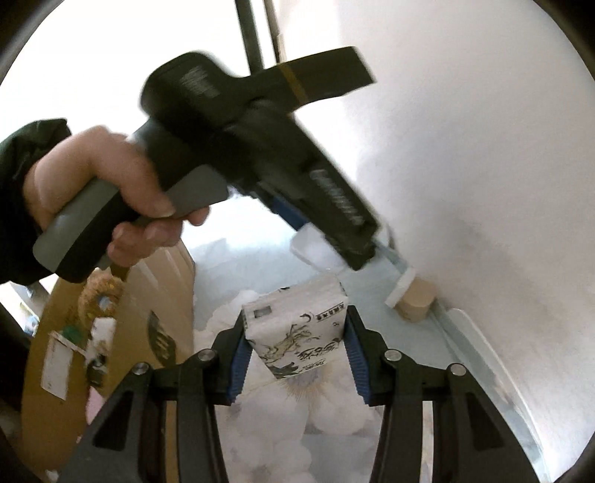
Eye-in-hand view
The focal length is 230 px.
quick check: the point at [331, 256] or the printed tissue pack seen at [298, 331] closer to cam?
the printed tissue pack seen at [298, 331]
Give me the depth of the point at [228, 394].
61 mm
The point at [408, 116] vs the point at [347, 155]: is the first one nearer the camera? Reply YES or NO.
YES
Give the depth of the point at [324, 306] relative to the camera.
96 mm
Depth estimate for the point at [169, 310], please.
181 mm
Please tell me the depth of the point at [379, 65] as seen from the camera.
132 mm
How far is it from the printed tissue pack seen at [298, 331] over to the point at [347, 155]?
232 mm
